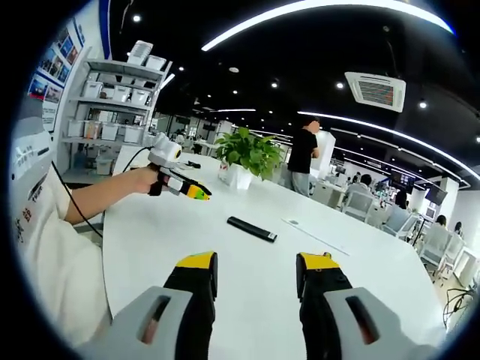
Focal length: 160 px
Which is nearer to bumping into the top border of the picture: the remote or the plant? The plant
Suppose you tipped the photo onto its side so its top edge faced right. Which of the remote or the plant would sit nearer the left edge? The remote
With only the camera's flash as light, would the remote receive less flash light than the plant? No
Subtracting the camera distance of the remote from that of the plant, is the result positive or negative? Positive
